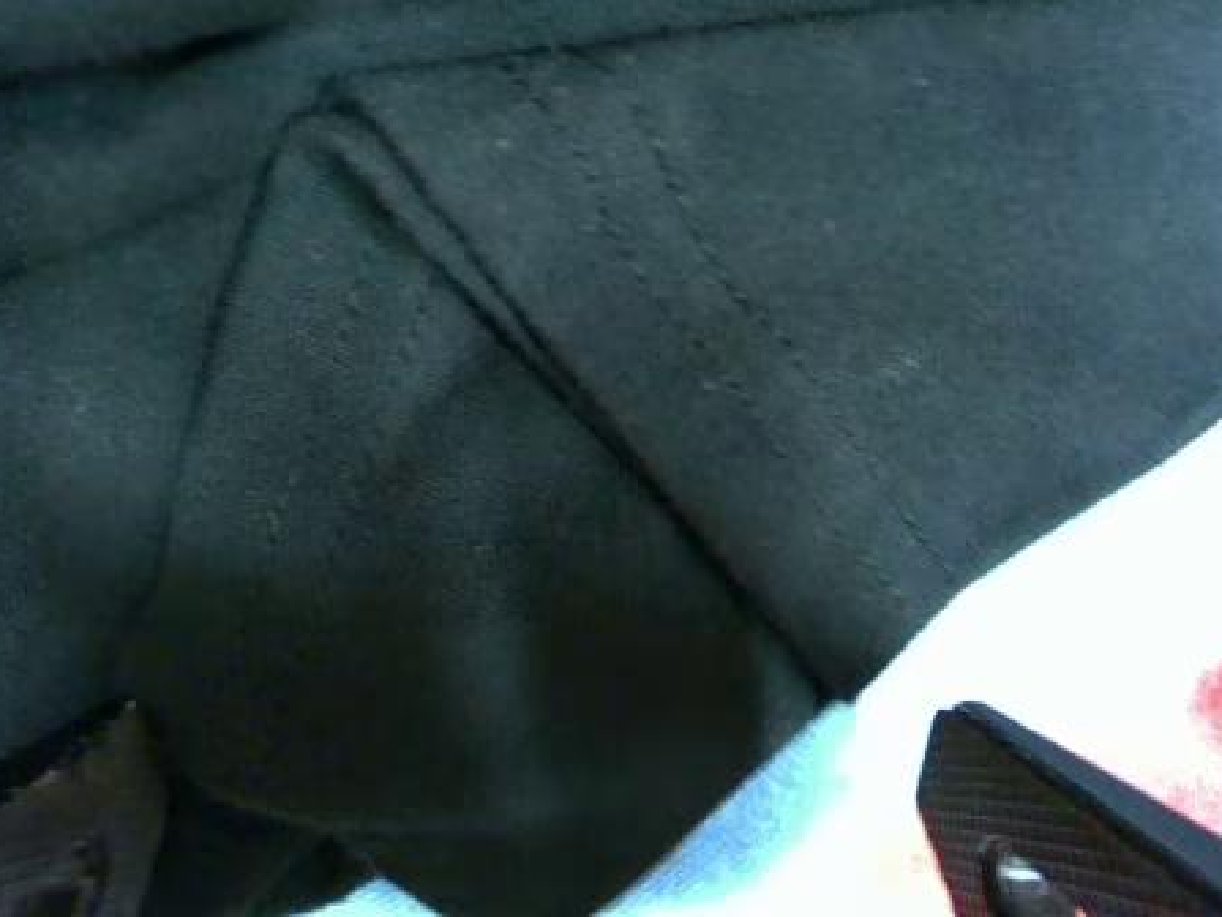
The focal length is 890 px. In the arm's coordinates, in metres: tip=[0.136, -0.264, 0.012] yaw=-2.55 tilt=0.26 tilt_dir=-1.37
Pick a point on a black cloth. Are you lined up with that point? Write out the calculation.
Black cloth: pixel (421, 380)
Going straight down, the gripper lands at: (537, 724)
Gap right in the picture ≈ -0.013 m
Gap up in the picture ≈ 0.039 m
Picture right, in the arm's axes = (cos(yaw), sin(yaw)) = (cos(-2.55), sin(-2.55)) = (-0.830, -0.558)
Picture up, in the arm's axes = (-sin(yaw), cos(yaw)) = (0.558, -0.830)
Move = gap right × picture right + gap up × picture up = -0.013 × (-0.830, -0.558) + 0.039 × (0.558, -0.830) = (0.033, -0.025) m
Goal = tip + move = (0.136, -0.264) + (0.033, -0.025) = (0.169, -0.289) m
Distance to move = √(0.033² + (-0.025)²) = 0.041 m
Lined up (within 0.02 m)? 0.041 ≥ 0.02, so no
